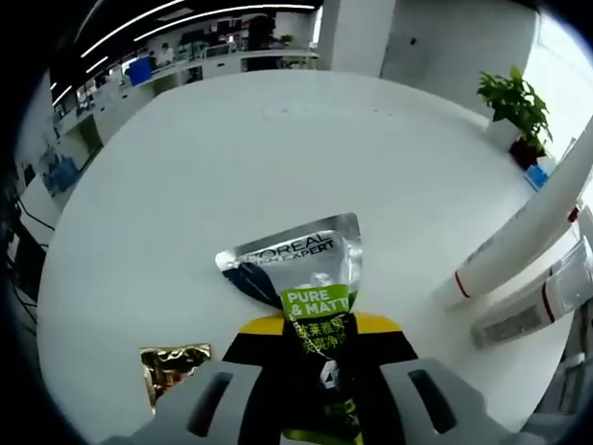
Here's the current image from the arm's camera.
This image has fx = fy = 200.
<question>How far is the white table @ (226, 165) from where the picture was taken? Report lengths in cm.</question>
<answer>Depth: 22.6 cm.</answer>
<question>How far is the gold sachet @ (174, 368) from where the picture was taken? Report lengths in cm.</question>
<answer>Depth: 9.4 cm.</answer>
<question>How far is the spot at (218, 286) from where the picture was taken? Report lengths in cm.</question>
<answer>Depth: 13.7 cm.</answer>
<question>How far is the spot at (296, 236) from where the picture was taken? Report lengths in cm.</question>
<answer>Depth: 15.0 cm.</answer>
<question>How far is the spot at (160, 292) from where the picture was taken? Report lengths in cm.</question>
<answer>Depth: 12.9 cm.</answer>
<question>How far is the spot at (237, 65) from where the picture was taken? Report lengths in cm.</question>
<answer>Depth: 151.9 cm.</answer>
